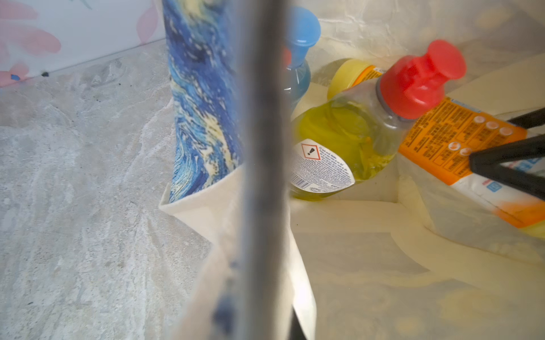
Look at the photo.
Please report the distance between the lens and pixel [44, 34]. -> 9.3 inches.
Is pixel [372, 64] in front of pixel [117, 142], as seen from the camera? Yes or no? -> Yes.
In this picture, how far from the camera is pixel [163, 189]? -> 9.4 inches.
Pixel [63, 18] — depth? -> 9.2 inches.
Judge whether pixel [117, 82] lies more than 20 inches away from the camera. Yes or no? -> No.
How far off is pixel [117, 142] from pixel [63, 18]? -> 6.0 inches.
I want to know how far pixel [48, 319] is from the camera. -> 7.5 inches.
